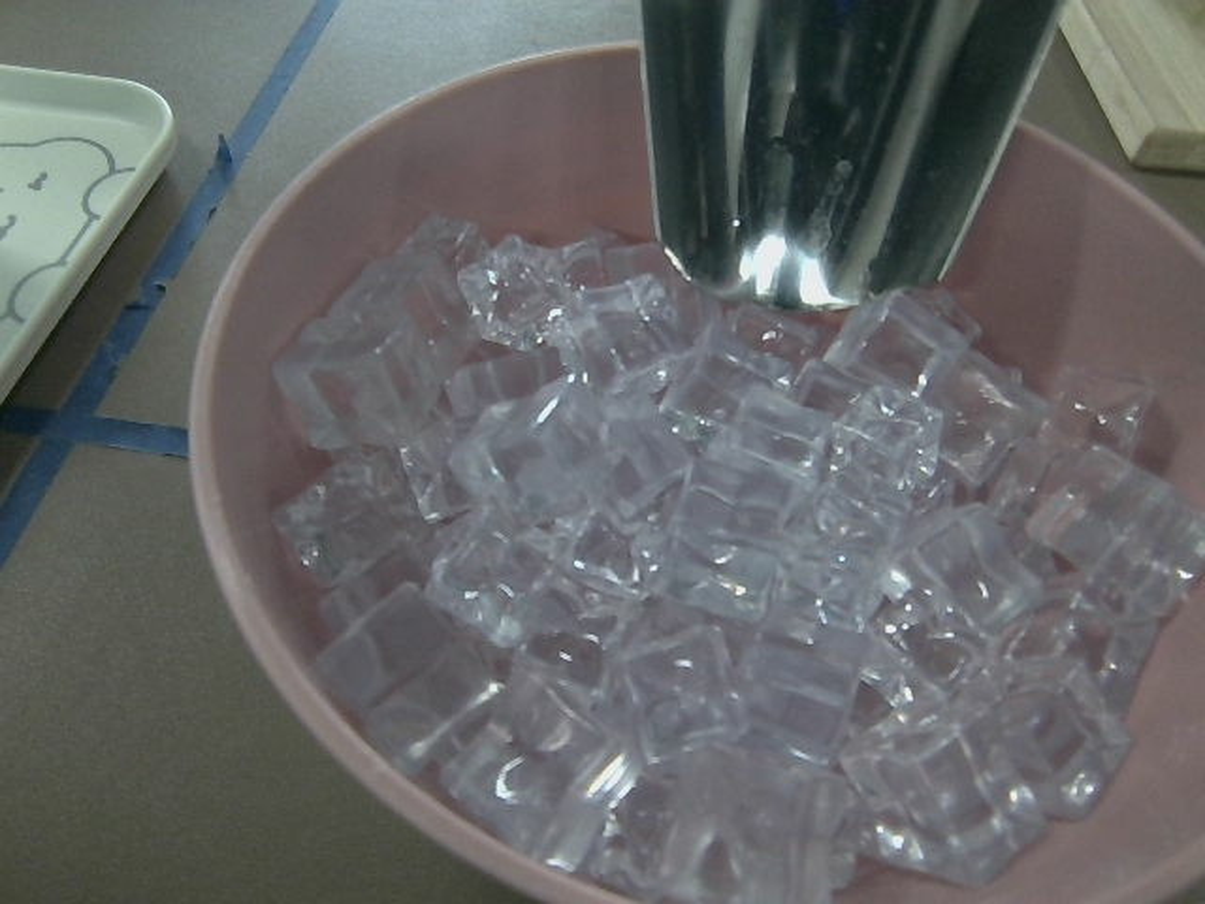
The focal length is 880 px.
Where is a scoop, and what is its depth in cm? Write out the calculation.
Location: (831, 132)
Opposite edges: (652, 154), (998, 154)
Apparent size = 998 − 652 = 346 px
Real size ≈ 5.7 cm
Distance = focal length × real size / apparent size = 880 × 5.7 / 346 = 14.5 cm
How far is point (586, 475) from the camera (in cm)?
18.4
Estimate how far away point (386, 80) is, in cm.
36.5
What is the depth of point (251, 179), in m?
0.322
